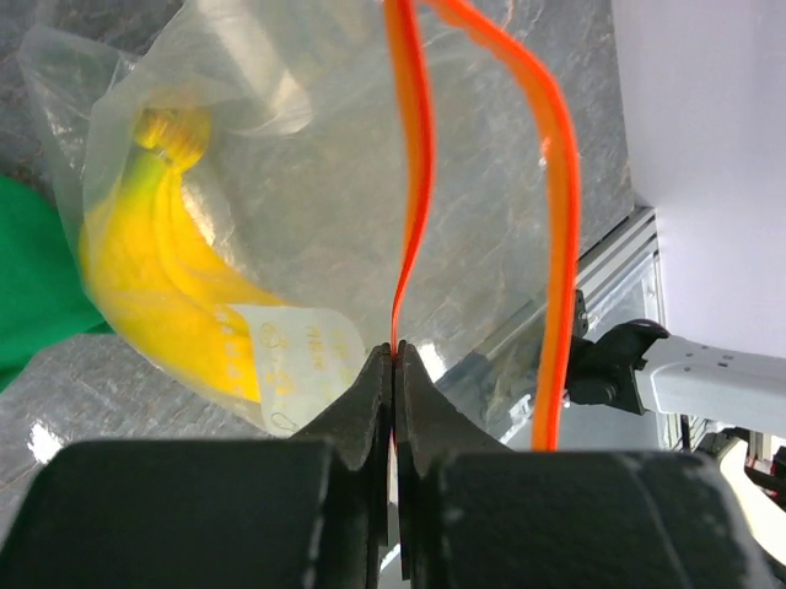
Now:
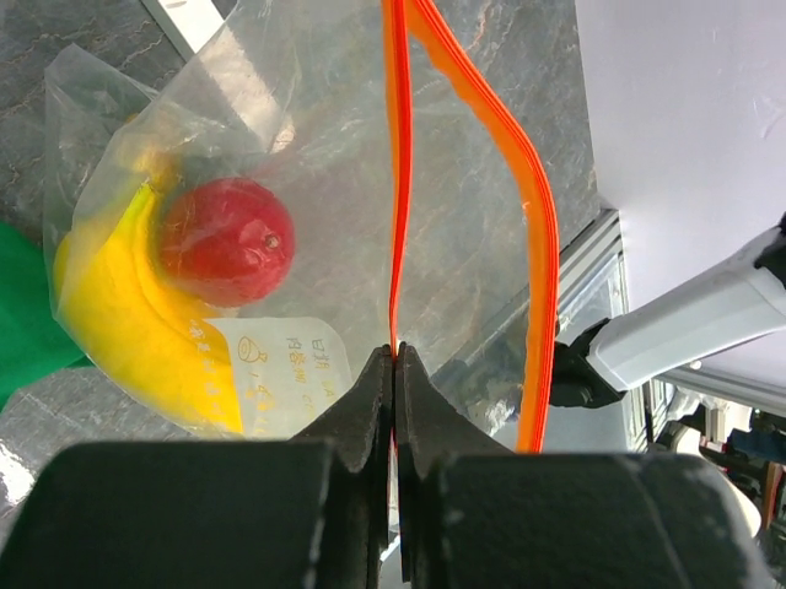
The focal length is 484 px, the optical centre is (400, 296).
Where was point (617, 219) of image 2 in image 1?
[652, 217]
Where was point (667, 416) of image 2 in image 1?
[706, 428]
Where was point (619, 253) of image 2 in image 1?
[654, 253]
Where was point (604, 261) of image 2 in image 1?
[638, 261]
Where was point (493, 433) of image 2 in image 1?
[511, 432]
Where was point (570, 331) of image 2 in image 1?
[599, 331]
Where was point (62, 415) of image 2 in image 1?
[80, 381]
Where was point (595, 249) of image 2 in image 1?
[628, 247]
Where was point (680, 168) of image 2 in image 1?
[721, 163]
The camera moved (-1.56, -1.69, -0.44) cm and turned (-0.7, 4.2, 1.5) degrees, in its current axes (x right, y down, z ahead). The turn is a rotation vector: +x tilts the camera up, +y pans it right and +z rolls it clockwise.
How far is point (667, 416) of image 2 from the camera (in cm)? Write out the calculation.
Match in image 1: (706, 428)
Lens distortion: small
Without the rotation = (706, 428) rotated by (0.7, -4.2, -1.5) degrees = (661, 409)
Disparity in y = 409 - 416 = -7 px, too small to triangulate
Depth by eye ~ 104.8 cm
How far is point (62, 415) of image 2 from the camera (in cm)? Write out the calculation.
Match in image 1: (80, 381)
Lens distortion: small
Without the rotation = (80, 381) rotated by (0.7, -4.2, -1.5) degrees = (30, 389)
Disparity in x = 30 - 62 = -32 px
Pixels from centre = 30 - 400 = -370 px
Depth = (focal length * move right - pixels from centre * move ahead) / disparity = (484 * (-1.56) - (-370) * (-0.44)) / (-32) = (-755.04 - 162.8) / (-32) = -917.84 / (-32) = 28.7 cm
